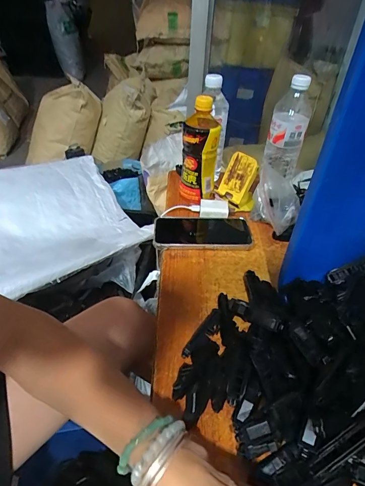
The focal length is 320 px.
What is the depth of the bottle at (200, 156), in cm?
61.1
